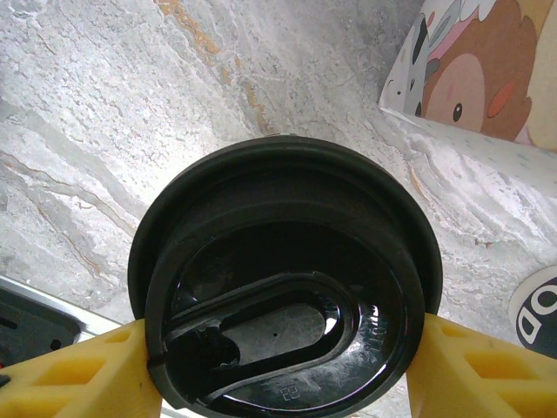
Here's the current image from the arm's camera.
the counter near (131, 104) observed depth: 7.2 inches
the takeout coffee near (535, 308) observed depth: 7.9 inches
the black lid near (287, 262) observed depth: 3.1 inches
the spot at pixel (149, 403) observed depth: 3.3 inches
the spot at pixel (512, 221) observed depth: 8.1 inches
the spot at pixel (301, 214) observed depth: 2.8 inches
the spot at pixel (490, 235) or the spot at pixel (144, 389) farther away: the spot at pixel (490, 235)
